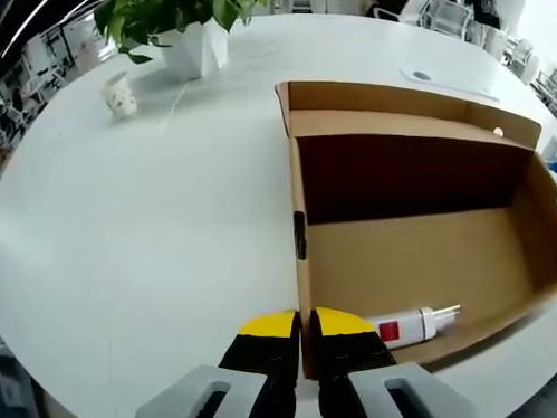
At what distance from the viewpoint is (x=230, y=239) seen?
225mm

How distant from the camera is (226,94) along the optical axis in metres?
0.37

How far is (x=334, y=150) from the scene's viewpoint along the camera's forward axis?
166 mm

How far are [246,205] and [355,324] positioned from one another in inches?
6.99

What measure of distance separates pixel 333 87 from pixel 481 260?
0.900 ft

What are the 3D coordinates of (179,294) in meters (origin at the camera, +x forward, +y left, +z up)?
(0.200, 0.096, -0.080)

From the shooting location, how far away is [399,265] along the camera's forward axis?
0.626ft

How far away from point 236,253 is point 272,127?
0.18 m

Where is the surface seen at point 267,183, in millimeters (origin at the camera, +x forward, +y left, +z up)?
(256, 12, 27)

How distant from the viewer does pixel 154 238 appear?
0.23 meters

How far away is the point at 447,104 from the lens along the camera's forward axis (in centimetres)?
26.2

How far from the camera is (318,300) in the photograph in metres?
0.18

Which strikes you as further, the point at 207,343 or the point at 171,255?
the point at 171,255

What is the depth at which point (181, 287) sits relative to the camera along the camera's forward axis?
20.3cm

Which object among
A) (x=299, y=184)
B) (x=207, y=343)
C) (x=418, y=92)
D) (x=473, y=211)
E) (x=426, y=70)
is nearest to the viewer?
(x=299, y=184)

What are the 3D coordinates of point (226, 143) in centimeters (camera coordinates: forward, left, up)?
(29.7, 7.0, 8.5)

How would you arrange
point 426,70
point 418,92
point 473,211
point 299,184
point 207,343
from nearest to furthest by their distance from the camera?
point 299,184 → point 207,343 → point 473,211 → point 418,92 → point 426,70

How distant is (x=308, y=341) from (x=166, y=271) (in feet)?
0.57

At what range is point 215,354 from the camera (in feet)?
0.55

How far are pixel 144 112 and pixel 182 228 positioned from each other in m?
0.30

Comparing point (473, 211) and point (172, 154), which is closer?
point (473, 211)

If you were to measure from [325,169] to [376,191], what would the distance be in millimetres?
56
